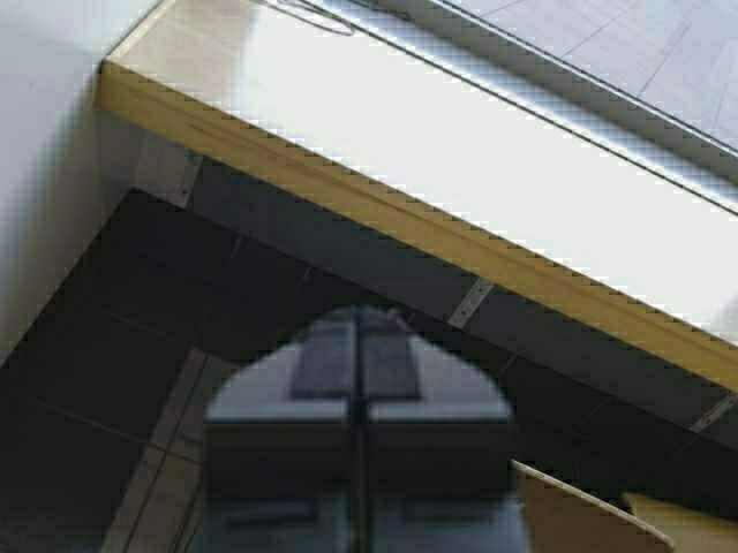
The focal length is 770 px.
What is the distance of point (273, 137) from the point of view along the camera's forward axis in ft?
3.821

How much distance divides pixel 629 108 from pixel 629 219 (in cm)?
37.7

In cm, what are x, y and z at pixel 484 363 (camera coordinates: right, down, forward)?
(25.7, 14.8, 175.8)

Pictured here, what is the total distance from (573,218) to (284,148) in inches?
21.48

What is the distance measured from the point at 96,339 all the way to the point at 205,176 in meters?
0.414

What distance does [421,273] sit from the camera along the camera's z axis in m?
1.596

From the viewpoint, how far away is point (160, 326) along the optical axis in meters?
1.694

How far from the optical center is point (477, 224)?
1.218 m

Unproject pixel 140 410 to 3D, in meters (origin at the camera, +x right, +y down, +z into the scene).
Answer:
(-0.468, 0.223, 1.521)

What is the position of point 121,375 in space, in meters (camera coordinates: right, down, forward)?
(-0.519, 0.155, 1.563)

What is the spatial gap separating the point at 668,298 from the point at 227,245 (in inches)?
35.93

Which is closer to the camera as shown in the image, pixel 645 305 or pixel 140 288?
pixel 645 305

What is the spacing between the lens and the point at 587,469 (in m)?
1.916

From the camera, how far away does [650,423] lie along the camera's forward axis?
6.054 feet

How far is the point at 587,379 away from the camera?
1792mm

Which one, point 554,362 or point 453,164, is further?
point 554,362

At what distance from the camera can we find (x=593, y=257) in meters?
1.297

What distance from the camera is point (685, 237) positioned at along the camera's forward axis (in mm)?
1517

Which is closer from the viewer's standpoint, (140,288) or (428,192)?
(428,192)

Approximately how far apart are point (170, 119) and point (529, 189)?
64.6 cm

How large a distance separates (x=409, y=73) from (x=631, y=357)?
80.6cm
